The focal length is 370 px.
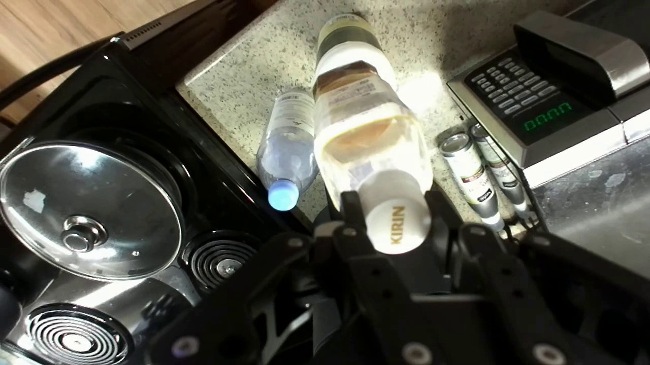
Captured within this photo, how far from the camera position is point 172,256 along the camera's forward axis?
24.10 inches

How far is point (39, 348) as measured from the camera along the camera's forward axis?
850mm

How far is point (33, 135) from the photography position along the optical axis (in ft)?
1.820

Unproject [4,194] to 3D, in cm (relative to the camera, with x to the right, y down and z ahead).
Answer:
(-46.0, 1.6, 53.1)

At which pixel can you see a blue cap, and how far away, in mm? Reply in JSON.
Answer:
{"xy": [283, 195], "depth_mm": 392}

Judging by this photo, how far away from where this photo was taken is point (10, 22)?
133.1 cm

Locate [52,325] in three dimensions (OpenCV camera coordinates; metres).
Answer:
(-0.599, 0.311, 0.812)

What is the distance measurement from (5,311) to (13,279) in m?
0.064

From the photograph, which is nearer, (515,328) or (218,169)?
(515,328)

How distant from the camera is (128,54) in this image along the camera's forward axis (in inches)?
21.15

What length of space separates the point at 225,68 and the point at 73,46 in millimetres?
1174

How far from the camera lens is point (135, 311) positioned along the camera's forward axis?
2.739 ft

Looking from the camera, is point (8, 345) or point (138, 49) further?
point (8, 345)

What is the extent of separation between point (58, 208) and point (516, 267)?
627mm

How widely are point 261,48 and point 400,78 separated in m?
0.218

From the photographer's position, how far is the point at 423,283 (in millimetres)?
444

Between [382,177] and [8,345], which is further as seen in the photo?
[8,345]

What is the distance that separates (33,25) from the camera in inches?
52.73
